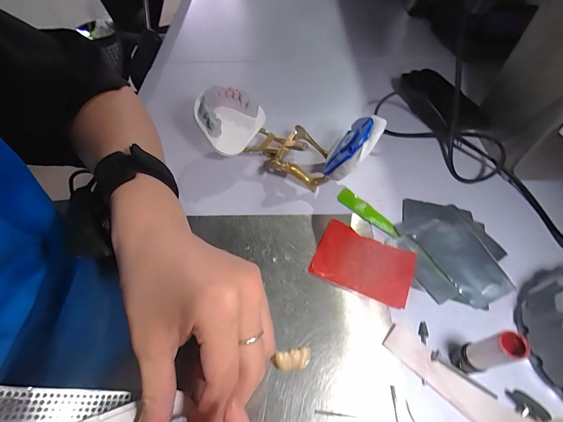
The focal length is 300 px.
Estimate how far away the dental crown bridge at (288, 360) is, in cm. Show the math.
Endpoints: (271, 362), (310, 355)
Physical span ≈ 2.9 cm
Span in pixels = √((310 - 271)² + (362 - 355)²) = 40 px
Depth = focal length × physical span / span in pixels = 300 × 2.9 / 40 = 21.8 cm
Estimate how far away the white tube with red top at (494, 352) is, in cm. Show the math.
Endpoints: (452, 363), (526, 340)
Physical span ≈ 5.1 cm
Span in pixels = √((526 - 452)² + (363 - 340)²) = 77 px
Depth = focal length × physical span / span in pixels = 300 × 5.1 / 77 = 19.9 cm
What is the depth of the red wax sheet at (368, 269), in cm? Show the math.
Endpoints: (318, 244), (410, 284)
Physical span ≈ 8.9 cm
Span in pixels = √((410 - 318)² + (284 - 244)²) = 100 px
Depth = focal length × physical span / span in pixels = 300 × 8.9 / 100 = 26.7 cm
